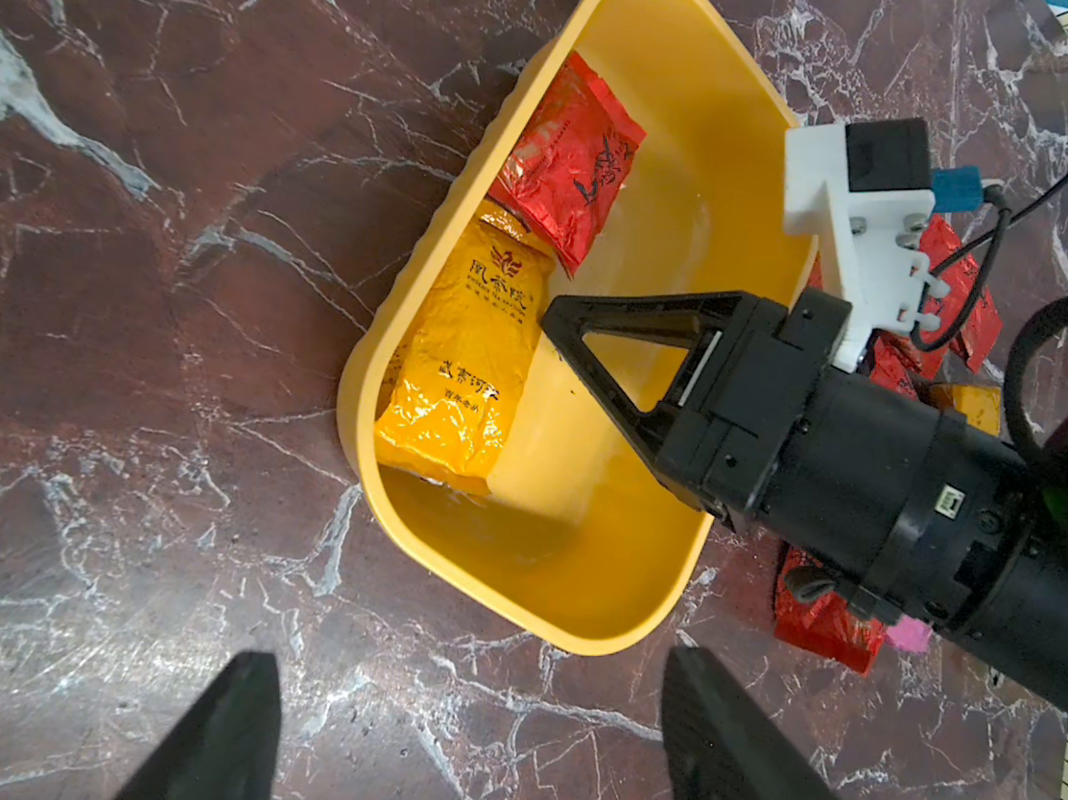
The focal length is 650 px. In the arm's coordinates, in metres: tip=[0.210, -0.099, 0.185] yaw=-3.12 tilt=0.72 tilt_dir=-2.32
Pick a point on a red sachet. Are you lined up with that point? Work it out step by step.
Red sachet: at (570, 158)
Going straight down, the gripper lands at: (230, 465)
Gap right in the picture ≈ 0.133 m
Gap up in the picture ≈ 0.117 m
Picture right, in the arm's axes = (cos(yaw), sin(yaw)) = (cos(-3.12), sin(-3.12)) = (-1.000, -0.022)
Picture up, in the arm's axes = (-sin(yaw), cos(yaw)) = (0.022, -1.000)
Move = gap right · picture right + gap up · picture up = 0.133 · (-1.000, -0.022) + 0.117 · (0.022, -1.000) = (-0.130, -0.120) m
New position = tip + move = (0.210, -0.099) + (-0.130, -0.120) = (0.080, -0.219) m
Distance to move = √((-0.130)² + (-0.120)²) = 0.177 m
Lined up (within 0.02 m)? 0.177 ≥ 0.02, so no
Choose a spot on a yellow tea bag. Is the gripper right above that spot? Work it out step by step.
Yellow tea bag: at (455, 374)
Going straight down, the gripper lands at: (230, 465)
Gap right in the picture ≈ 0.072 m
Gap up in the picture ≈ 0.032 m
Picture right, in the arm's axes = (cos(yaw), sin(yaw)) = (cos(-3.12), sin(-3.12)) = (-1.000, -0.022)
Picture up, in the arm's axes = (-sin(yaw), cos(yaw)) = (0.022, -1.000)
Move = gap right · picture right + gap up · picture up = 0.072 · (-1.000, -0.022) + 0.032 · (0.022, -1.000) = (-0.071, -0.034) m
New position = tip + move = (0.210, -0.099) + (-0.071, -0.034) = (0.139, -0.133) m
Distance to move = √((-0.071)² + (-0.034)²) = 0.079 m
Lined up (within 0.02 m)? 0.079 ≥ 0.02, so no
